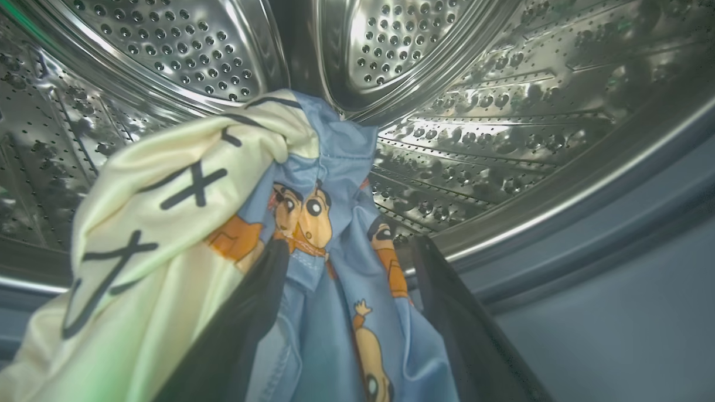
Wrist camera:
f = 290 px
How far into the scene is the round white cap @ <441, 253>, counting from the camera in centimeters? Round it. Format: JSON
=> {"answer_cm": null}
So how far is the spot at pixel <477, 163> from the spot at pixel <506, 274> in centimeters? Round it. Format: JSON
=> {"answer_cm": 18}
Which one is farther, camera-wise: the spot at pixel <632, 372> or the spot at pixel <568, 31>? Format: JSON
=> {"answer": "spot at pixel <568, 31>"}
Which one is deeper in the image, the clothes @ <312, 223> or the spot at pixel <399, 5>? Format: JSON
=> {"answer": "spot at pixel <399, 5>"}
